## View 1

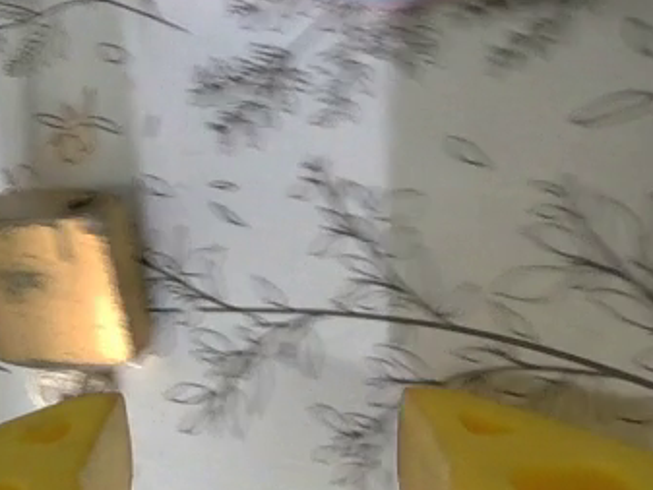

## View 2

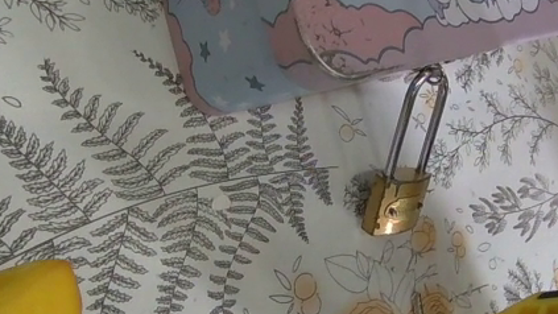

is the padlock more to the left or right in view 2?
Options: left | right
right
